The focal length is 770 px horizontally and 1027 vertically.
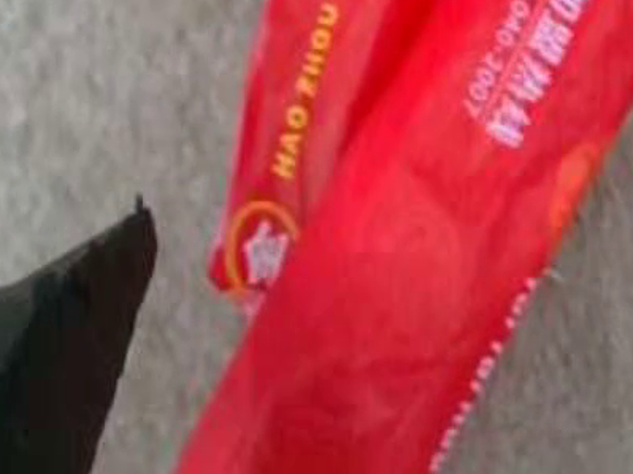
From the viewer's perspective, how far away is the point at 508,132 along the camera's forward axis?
15.0cm

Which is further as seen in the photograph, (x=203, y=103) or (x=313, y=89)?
(x=203, y=103)

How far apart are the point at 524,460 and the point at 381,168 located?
0.07 metres

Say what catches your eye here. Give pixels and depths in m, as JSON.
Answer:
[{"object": "long red wrapper", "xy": [410, 303], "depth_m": 0.149}]

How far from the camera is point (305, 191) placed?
16.9 cm

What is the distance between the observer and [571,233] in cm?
18.0

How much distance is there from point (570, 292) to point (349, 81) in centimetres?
6.5

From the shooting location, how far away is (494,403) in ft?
0.59

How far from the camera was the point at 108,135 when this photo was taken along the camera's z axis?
0.21 meters

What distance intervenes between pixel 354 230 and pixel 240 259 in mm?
31

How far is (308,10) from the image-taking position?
17.7 centimetres

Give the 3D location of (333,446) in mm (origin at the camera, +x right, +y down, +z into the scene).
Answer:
(4, 30, 149)

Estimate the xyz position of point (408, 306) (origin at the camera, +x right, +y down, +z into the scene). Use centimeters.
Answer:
(1.8, 1.0, 14.9)

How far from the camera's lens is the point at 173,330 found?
20.2 cm

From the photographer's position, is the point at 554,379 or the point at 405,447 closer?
the point at 405,447

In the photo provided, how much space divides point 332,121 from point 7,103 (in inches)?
4.01

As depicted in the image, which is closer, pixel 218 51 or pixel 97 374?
pixel 97 374

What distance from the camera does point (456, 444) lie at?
0.18 m
